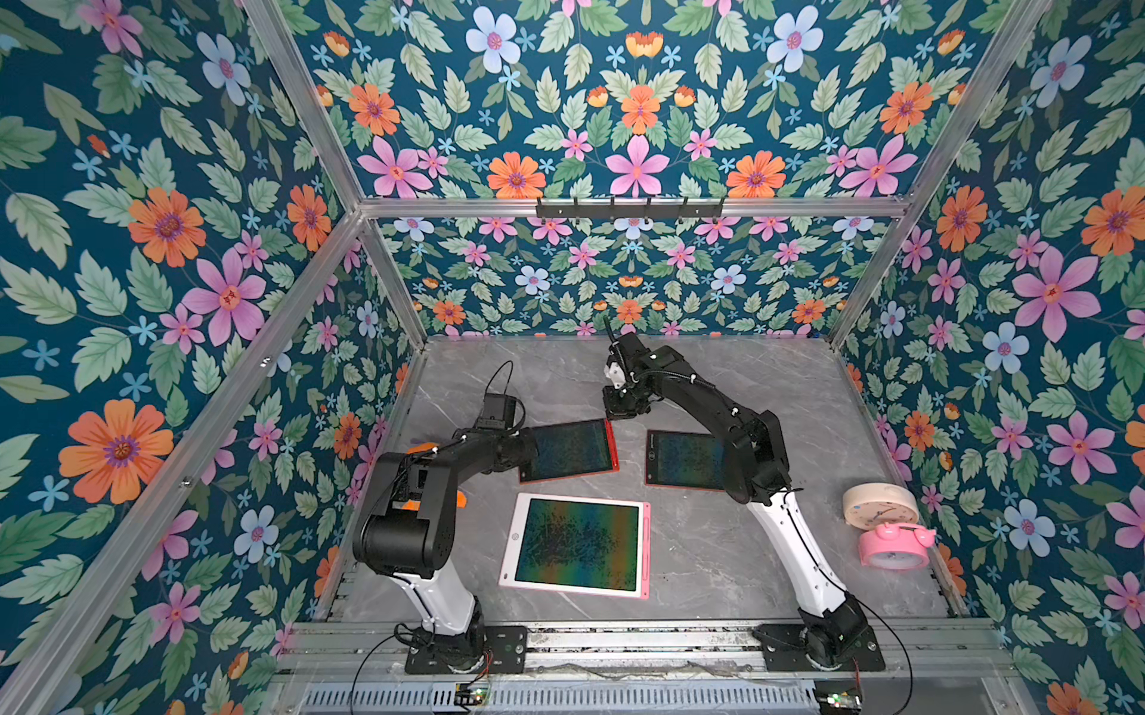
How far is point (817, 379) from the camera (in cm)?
114.3
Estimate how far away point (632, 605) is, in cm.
80.7
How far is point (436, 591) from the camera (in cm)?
54.4
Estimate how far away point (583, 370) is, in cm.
116.0
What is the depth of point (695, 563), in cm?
85.1
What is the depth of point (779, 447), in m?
0.665
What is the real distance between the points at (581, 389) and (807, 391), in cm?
57.6
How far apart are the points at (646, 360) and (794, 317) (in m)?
0.634
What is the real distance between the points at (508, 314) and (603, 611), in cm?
77.0
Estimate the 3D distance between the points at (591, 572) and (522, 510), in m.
0.191
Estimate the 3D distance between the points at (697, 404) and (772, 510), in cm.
19.4
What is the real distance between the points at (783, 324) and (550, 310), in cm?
65.7
